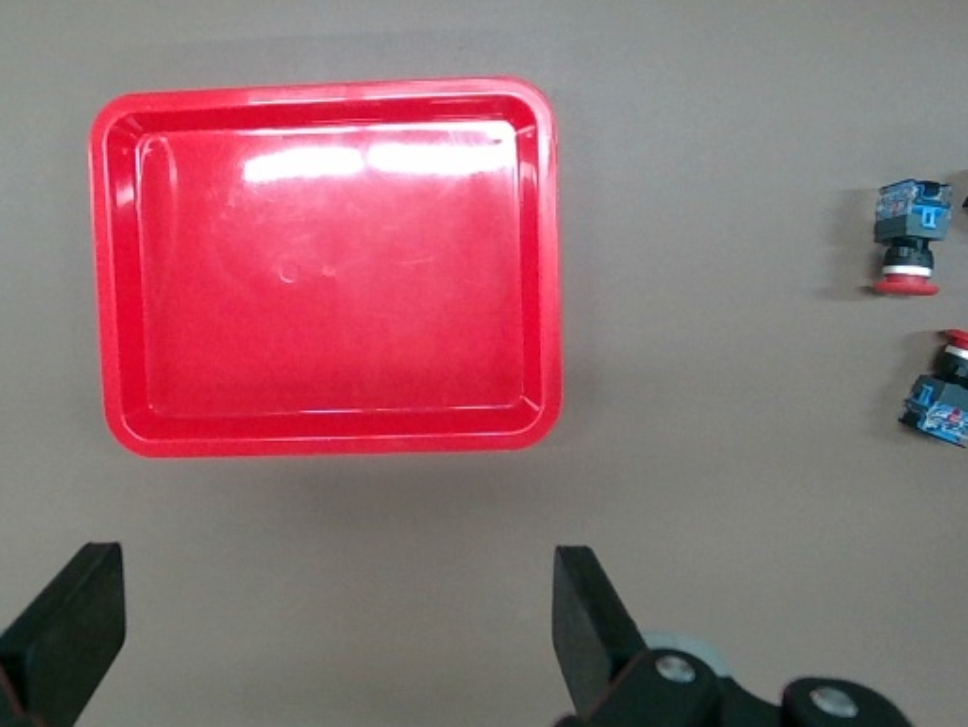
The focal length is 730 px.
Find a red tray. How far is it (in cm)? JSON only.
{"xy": [324, 268], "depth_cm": 54.8}
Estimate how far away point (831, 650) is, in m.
0.552
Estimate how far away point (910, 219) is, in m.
0.500
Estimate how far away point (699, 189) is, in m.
0.536
